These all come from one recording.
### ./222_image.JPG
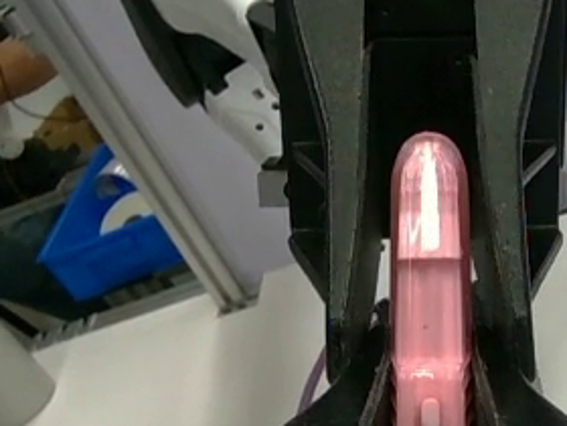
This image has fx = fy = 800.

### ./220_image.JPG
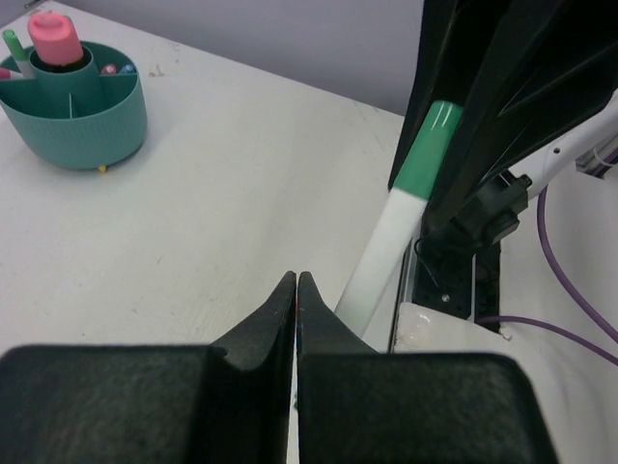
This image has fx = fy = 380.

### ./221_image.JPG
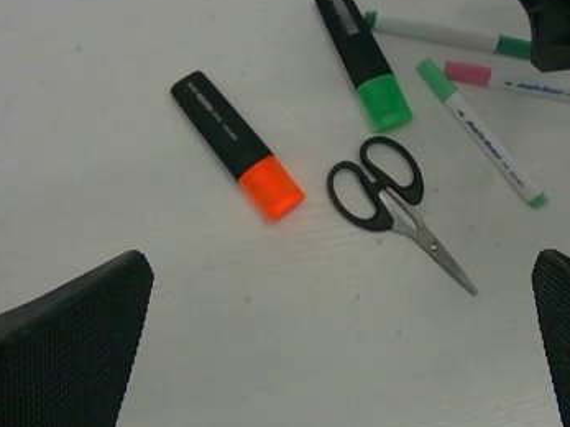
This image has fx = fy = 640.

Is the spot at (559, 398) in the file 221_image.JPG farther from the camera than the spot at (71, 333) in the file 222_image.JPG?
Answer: no
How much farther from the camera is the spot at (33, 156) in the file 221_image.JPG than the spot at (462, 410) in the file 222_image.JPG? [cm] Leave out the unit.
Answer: 28.3
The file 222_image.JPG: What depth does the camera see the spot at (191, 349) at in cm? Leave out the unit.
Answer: 87.3
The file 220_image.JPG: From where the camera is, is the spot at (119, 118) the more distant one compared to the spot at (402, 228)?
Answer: yes
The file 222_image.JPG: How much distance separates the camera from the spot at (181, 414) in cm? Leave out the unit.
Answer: 79.4
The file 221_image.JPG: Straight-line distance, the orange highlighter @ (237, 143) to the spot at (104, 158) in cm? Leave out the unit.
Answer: 8.0
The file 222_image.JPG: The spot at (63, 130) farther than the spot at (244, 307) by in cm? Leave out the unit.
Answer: 63.8
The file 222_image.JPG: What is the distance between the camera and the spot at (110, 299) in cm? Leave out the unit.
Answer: 117.9
